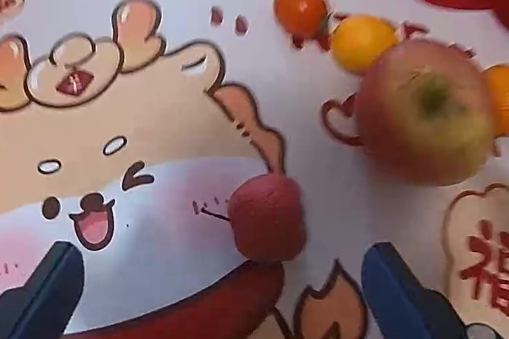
the small dark red fruit width across - 3 cm
the small dark red fruit camera distance - 14 cm
